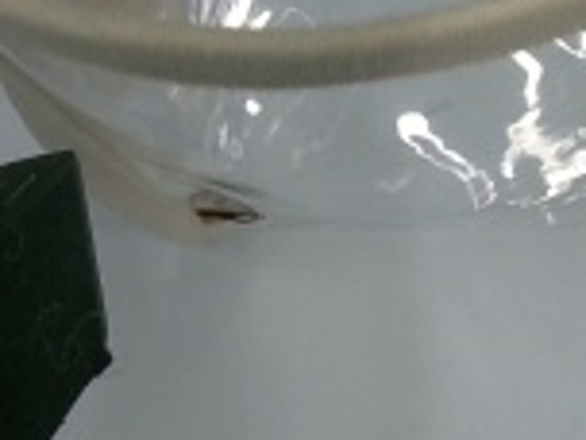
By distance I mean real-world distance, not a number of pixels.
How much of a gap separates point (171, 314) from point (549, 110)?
0.498 feet

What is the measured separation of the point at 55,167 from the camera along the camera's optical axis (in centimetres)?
8.9

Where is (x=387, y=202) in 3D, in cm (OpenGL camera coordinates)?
(3.4, 0.6, -29.7)

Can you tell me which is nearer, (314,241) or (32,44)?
(32,44)

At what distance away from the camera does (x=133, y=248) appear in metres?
0.304

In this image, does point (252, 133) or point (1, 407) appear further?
point (252, 133)

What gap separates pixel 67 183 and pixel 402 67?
0.036 meters

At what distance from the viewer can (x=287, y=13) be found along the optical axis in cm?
30.4

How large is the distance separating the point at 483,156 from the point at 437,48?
0.216 m

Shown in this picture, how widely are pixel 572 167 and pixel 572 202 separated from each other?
1.3 centimetres

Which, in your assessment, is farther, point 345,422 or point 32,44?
point 345,422

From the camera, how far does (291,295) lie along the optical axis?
0.982ft

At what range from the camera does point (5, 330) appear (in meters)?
0.079

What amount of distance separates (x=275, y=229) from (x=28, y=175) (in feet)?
0.707

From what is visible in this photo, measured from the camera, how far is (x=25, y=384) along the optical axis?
0.081 metres

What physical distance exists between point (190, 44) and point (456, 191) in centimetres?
21.8

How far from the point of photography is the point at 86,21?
0.091 metres

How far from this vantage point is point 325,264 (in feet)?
0.980

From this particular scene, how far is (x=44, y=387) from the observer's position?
0.276 feet

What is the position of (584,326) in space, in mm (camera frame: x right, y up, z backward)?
(104, -38, -289)

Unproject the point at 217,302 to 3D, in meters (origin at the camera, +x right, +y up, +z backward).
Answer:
(-0.024, -0.029, -0.301)
